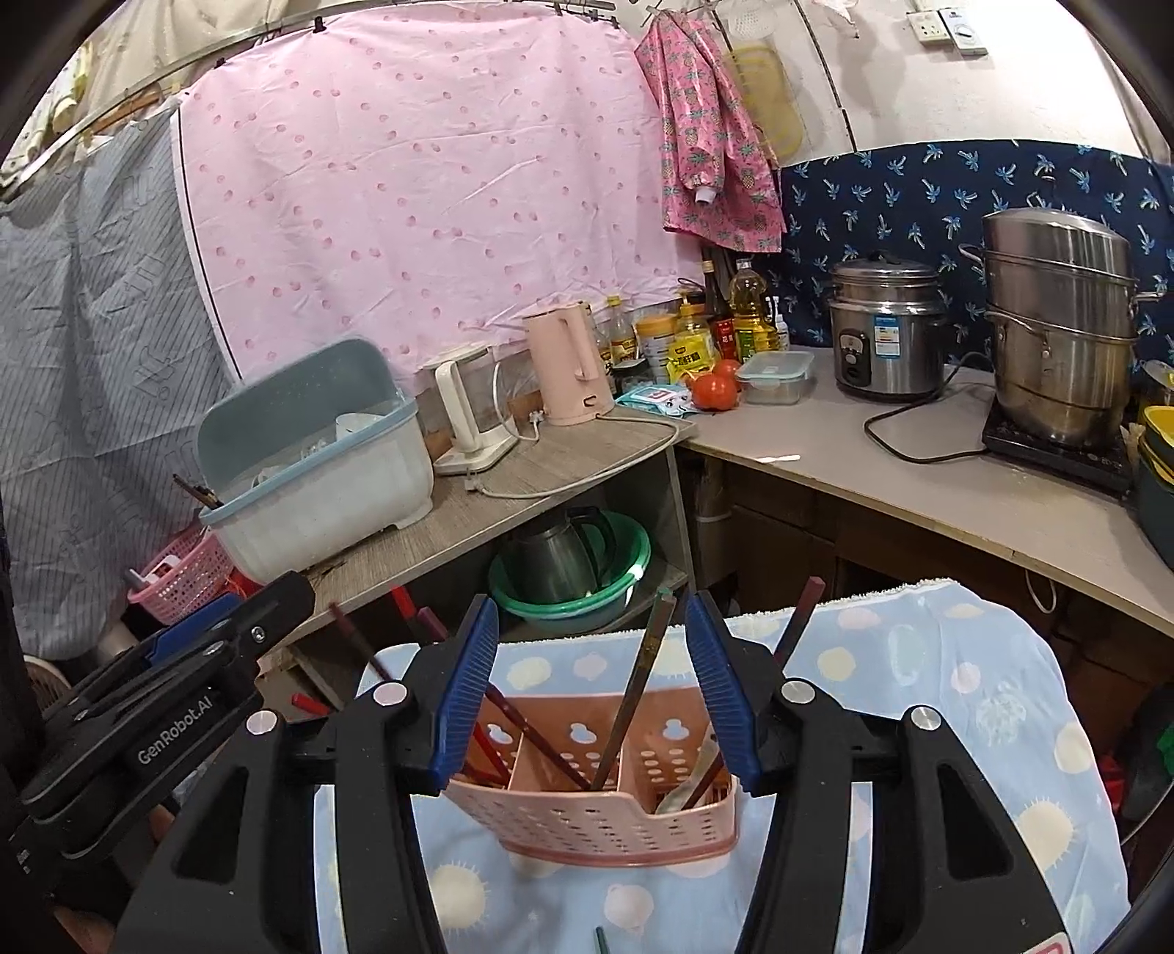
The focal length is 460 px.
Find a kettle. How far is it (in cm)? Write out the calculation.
Pixel: (552, 564)
Opposite edges: (505, 572), (615, 540)
Size in the image = √((615 − 505)² + (572 − 540)²) = 115 px
Real size ≈ 23.9 cm
Distance from the camera = focal length × real size / size in the image = 460 × 23.9 / 115 = 95.6 cm
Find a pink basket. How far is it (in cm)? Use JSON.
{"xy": [540, 816], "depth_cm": 20.9}
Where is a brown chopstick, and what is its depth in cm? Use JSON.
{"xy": [662, 610], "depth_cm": 20.3}
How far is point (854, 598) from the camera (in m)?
0.420
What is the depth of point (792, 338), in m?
1.213
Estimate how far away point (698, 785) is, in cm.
22.7
